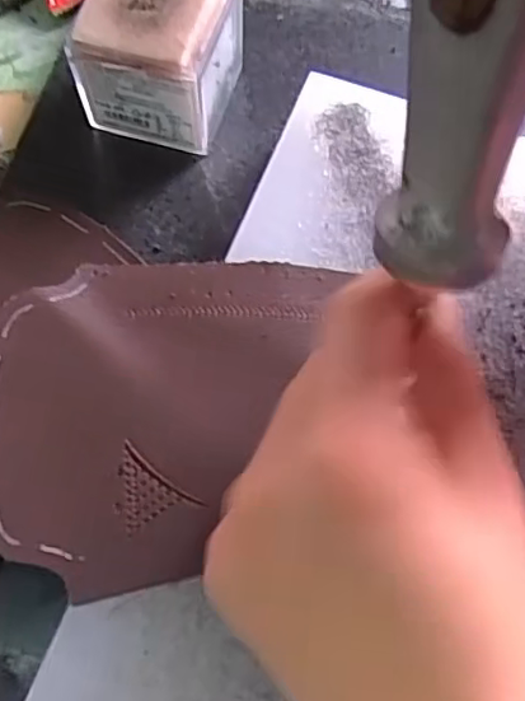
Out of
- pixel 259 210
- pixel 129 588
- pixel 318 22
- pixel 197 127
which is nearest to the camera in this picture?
pixel 129 588

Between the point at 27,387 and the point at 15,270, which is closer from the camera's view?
the point at 27,387

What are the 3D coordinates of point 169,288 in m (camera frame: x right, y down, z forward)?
(-0.032, -0.022, 0.254)

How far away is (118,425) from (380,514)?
0.111 metres

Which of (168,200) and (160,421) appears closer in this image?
(160,421)

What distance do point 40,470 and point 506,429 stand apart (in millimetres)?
150

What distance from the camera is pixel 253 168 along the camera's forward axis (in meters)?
0.309

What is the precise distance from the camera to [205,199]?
303mm

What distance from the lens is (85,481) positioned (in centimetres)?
23.0

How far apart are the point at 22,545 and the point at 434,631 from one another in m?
0.129

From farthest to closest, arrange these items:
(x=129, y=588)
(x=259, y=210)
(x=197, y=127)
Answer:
(x=197, y=127), (x=259, y=210), (x=129, y=588)

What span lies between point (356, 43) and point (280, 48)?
0.037 m

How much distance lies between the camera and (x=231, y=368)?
0.244 m

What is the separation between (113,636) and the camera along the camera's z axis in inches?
8.54

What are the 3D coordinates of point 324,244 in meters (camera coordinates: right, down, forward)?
(0.023, -0.039, 0.263)

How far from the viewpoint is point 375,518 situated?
0.498ft

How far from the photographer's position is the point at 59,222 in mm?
284

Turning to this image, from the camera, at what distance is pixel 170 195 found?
0.304 meters

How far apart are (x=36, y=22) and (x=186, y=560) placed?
0.944 ft

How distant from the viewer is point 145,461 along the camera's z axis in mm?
233

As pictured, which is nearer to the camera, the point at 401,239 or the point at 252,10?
the point at 401,239

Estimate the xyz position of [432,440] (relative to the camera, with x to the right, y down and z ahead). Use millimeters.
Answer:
(39, 20, 166)

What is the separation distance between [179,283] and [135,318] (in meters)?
0.020
